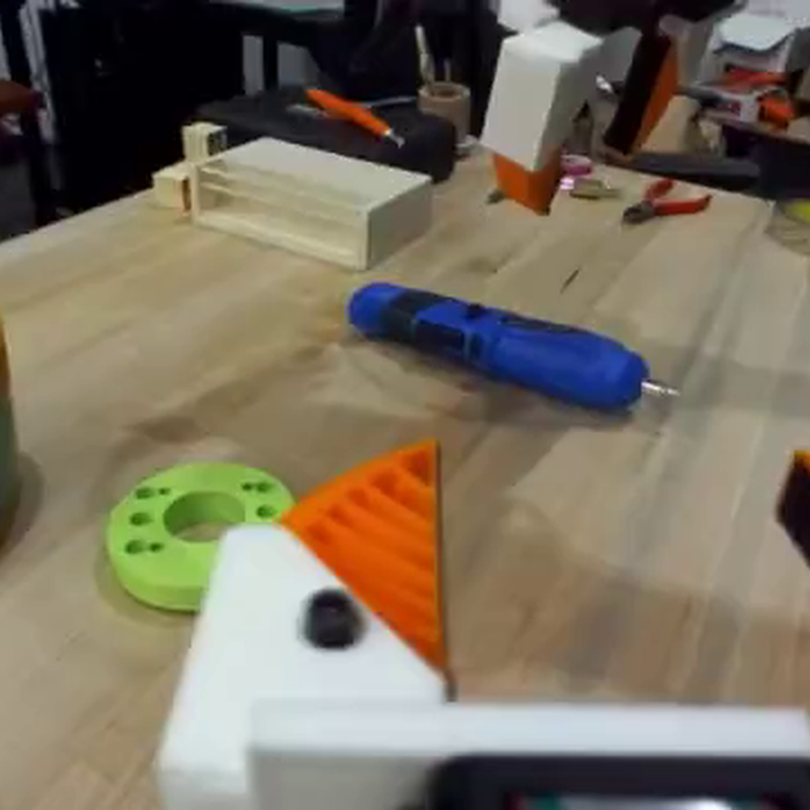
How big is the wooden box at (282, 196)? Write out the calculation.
True span ~ 21.5 cm
Edges: (192, 175), (424, 230)
Apparent span = sqrt((424 - 192)**2 + (230 - 175)**2) = 238 px
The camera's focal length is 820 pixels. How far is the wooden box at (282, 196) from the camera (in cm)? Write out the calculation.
Depth = focal length * true span / apparent span = 820 * 21.5 / 238 = 74.1 cm
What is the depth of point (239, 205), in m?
0.73
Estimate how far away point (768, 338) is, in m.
0.62
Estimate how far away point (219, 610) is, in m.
0.13
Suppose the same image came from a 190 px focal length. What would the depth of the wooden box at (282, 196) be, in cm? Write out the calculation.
Depth = focal length * true span / apparent span = 190 * 21.5 / 238 = 17.2 cm
